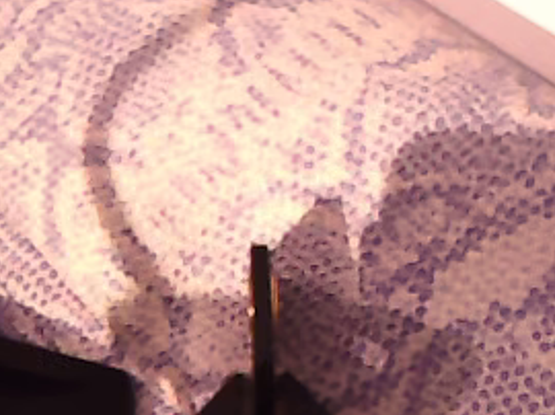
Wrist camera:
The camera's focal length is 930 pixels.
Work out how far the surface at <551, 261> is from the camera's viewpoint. 0.142 metres
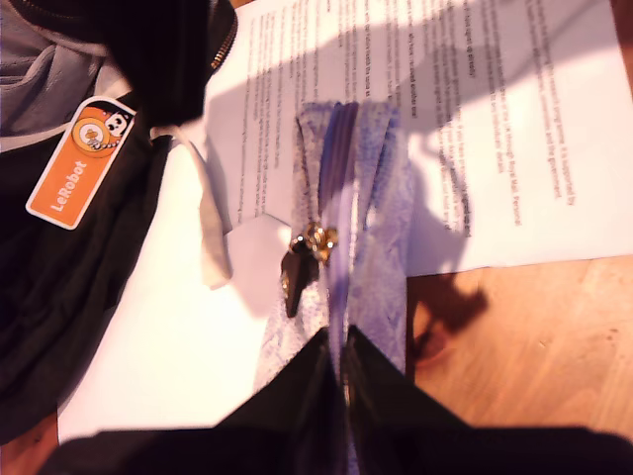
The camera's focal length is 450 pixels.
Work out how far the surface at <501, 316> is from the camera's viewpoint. 0.189 metres
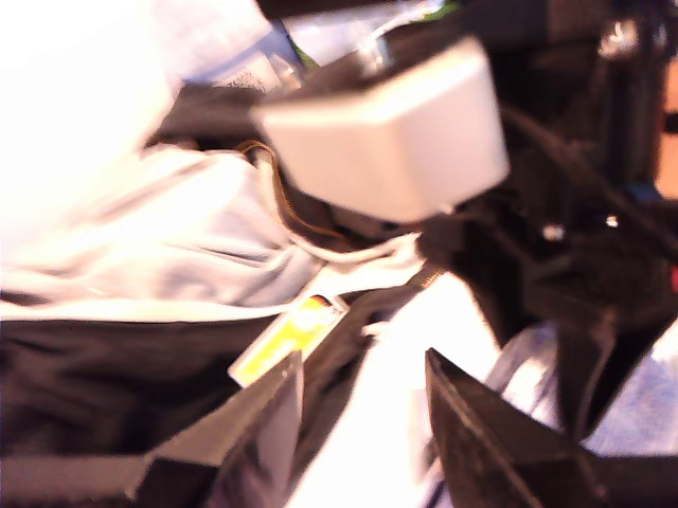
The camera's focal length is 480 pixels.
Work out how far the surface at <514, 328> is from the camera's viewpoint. 0.182 metres
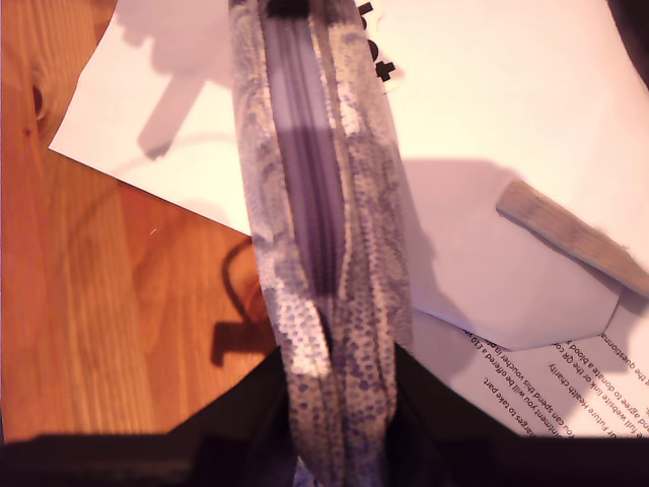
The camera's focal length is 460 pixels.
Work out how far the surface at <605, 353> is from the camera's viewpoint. 0.195 metres
